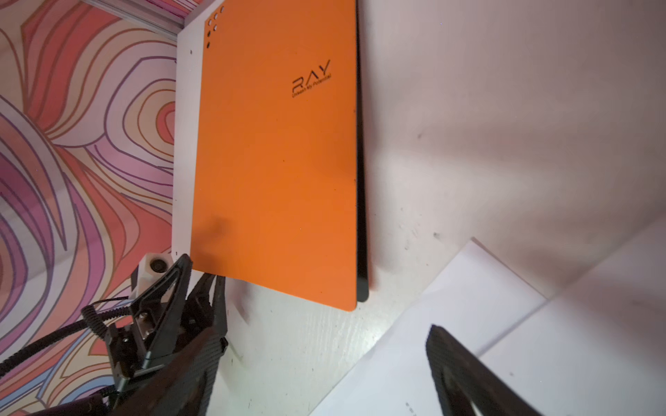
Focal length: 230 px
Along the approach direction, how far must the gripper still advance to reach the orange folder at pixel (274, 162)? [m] About 0.144 meters
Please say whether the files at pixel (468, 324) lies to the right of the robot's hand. Yes
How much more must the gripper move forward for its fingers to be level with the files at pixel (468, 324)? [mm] About 21 millimeters
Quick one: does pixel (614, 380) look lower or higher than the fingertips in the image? Lower
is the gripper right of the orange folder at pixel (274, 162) Yes
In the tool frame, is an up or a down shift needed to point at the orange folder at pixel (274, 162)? Up
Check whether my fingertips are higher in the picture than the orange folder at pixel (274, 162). No
